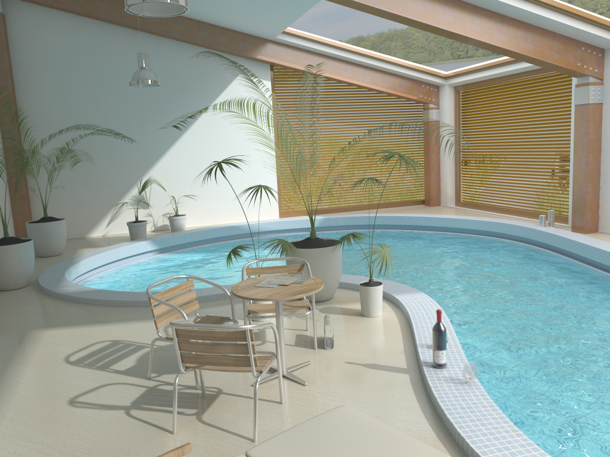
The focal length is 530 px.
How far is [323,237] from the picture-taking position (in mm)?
11608

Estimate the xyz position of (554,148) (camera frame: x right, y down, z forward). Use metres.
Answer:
(5.00, -1.60, 10.57)

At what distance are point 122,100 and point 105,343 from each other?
779 cm

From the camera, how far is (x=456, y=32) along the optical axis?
7815mm

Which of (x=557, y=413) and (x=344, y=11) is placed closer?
(x=557, y=413)

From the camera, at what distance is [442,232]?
11.4m

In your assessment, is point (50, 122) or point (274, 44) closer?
point (50, 122)

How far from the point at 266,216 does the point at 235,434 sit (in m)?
9.63

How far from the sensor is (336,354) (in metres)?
4.46

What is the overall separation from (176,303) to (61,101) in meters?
8.55

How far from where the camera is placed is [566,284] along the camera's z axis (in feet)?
23.1

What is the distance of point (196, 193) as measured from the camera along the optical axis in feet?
40.0

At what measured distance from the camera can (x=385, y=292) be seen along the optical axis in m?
5.95

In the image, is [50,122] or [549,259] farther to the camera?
[50,122]

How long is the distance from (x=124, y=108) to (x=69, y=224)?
9.18 feet

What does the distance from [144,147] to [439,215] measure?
6.70 metres

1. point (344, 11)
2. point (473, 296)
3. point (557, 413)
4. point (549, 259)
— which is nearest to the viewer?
point (557, 413)

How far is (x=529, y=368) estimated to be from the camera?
459 centimetres

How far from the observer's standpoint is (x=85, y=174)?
11413mm

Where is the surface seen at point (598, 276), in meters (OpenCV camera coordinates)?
(4.08, 0.67, 7.35)

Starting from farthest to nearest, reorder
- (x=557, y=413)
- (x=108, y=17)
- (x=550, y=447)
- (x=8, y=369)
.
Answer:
(x=108, y=17) > (x=8, y=369) > (x=557, y=413) > (x=550, y=447)

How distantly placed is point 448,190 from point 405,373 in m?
10.1

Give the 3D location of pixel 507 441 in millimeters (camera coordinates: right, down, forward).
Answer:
(1122, 1182, 2931)
